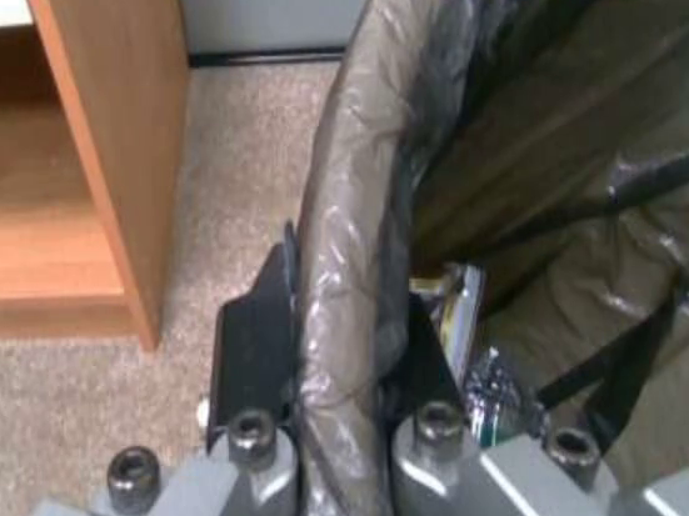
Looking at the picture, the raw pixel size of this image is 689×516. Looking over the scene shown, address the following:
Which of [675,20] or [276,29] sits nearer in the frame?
[675,20]

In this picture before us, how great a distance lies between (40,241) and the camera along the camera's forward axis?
50.6 centimetres

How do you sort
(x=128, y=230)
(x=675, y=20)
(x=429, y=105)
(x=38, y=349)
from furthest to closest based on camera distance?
1. (x=38, y=349)
2. (x=128, y=230)
3. (x=675, y=20)
4. (x=429, y=105)

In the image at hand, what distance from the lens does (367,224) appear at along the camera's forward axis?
0.110m

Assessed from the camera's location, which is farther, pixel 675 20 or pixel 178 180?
pixel 178 180

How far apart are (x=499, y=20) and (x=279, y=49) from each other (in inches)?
22.69

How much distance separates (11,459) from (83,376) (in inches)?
2.97

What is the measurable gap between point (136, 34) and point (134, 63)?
1.9 centimetres

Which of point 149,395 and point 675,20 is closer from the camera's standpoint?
point 675,20

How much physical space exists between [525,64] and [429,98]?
0.065 m

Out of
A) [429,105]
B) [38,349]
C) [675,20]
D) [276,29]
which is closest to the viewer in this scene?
[429,105]

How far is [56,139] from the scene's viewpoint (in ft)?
1.851

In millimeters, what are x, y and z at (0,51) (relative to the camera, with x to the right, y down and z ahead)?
(-370, -168, 617)

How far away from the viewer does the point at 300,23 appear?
0.678 metres

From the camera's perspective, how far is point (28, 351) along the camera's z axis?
0.517 m

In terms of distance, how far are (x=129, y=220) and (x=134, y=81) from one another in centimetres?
8.0

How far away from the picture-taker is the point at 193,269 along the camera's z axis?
0.558 meters

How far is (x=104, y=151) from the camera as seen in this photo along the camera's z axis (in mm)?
380

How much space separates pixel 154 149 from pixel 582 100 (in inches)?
15.23

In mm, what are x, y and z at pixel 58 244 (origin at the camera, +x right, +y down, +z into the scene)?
(-249, -9, 507)

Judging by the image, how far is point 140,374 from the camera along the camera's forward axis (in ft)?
1.670

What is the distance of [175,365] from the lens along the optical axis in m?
0.513

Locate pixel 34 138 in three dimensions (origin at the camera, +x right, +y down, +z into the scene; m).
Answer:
(-0.302, -0.088, 0.563)
